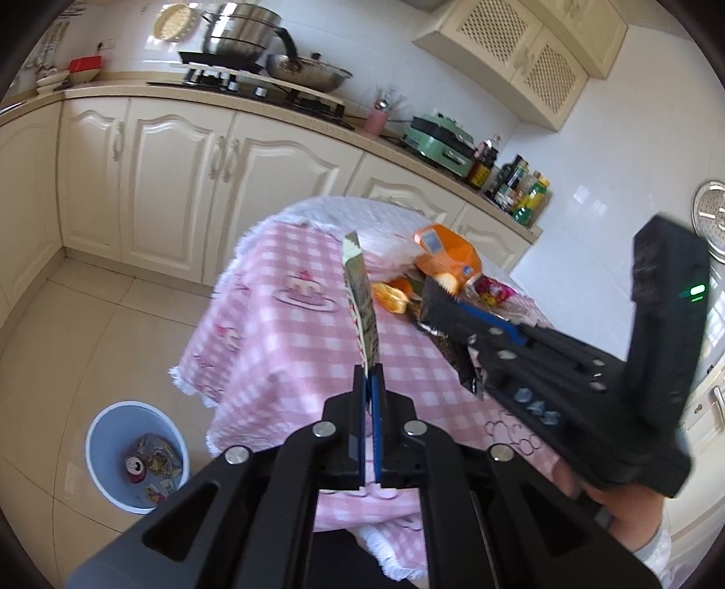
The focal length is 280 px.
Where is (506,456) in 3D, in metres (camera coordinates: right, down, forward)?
(0.040, 0.043, 0.062)

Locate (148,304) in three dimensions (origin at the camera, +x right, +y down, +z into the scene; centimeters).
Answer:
(-86.4, 0.9, 86.9)

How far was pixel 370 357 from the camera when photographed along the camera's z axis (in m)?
0.116

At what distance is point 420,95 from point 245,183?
0.954m

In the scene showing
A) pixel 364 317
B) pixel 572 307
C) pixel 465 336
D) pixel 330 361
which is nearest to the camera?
pixel 364 317

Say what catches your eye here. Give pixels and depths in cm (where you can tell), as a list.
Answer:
- thin green-and-white wrapper (360,297): 10.5 cm
- blue bin (135,456)
- pink checked table (290,344): 18.9 cm

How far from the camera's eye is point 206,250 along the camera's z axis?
0.887 m

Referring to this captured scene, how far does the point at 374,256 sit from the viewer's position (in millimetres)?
277

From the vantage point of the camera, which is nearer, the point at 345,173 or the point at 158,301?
the point at 345,173

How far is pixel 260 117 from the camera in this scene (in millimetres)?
626

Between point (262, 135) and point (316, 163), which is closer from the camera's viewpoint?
point (262, 135)

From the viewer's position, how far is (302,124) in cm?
66.1

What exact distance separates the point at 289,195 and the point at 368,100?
2.321 ft

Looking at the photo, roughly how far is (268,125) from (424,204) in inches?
22.26

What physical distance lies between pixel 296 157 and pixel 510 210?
0.887 meters

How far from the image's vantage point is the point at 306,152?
28.65 inches

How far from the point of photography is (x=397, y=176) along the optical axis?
2.680 feet

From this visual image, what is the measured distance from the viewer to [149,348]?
2.487 feet
